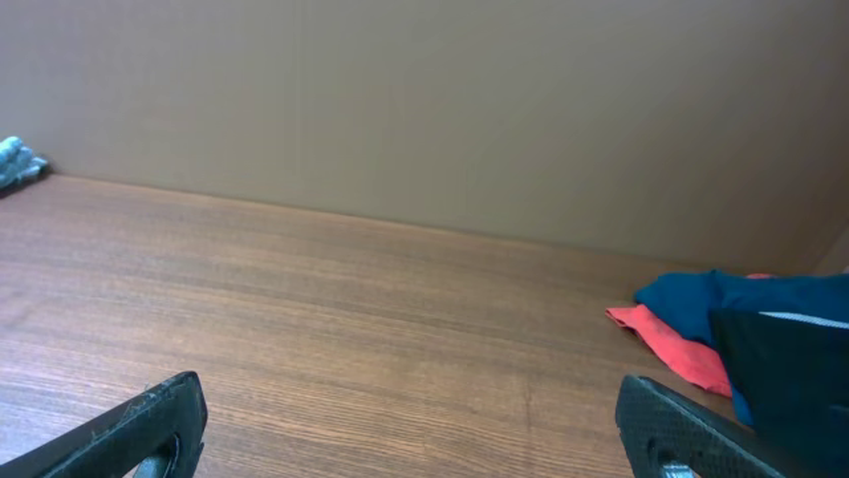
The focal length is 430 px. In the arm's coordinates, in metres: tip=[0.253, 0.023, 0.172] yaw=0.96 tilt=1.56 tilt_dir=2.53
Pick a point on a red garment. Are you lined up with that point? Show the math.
Red garment: pixel (691, 359)
Going straight down, the gripper lands: below the picture
Error right in the picture ≈ 0.281 m
Error up in the picture ≈ 0.252 m
Picture right, in the arm's axes = (cos(yaw), sin(yaw)) = (cos(0.96), sin(0.96)) = (0.574, 0.819)
Picture up, in the arm's axes = (-sin(yaw), cos(yaw)) = (-0.819, 0.574)
Move = error right × picture right + error up × picture up = 0.281 × (0.574, 0.819) + 0.252 × (-0.819, 0.574) = (-0.045, 0.375) m
New position = tip + move = (0.253, 0.023) + (-0.045, 0.375) = (0.208, 0.398) m
Length of the move = √((-0.045)² + 0.375²) = 0.378 m
Lined up (within 0.02 m)? 0.378 ≥ 0.02, so no
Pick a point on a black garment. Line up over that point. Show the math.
Black garment: pixel (785, 356)
Going straight down, the gripper lands: below the picture
Error right in the picture ≈ 0.325 m
Error up in the picture ≈ 0.213 m
Picture right, in the arm's axes = (cos(yaw), sin(yaw)) = (cos(0.96), sin(0.96)) = (0.574, 0.819)
Picture up, in the arm's axes = (-sin(yaw), cos(yaw)) = (-0.819, 0.574)
Move = error right × picture right + error up × picture up = 0.325 × (0.574, 0.819) + 0.213 × (-0.819, 0.574) = (0.012, 0.388) m
New position = tip + move = (0.253, 0.023) + (0.012, 0.388) = (0.265, 0.411) m
Length of the move = √(0.012² + 0.388²) = 0.388 m
Lined up to begin with (within 0.02 m)? 0.388 ≥ 0.02, so no
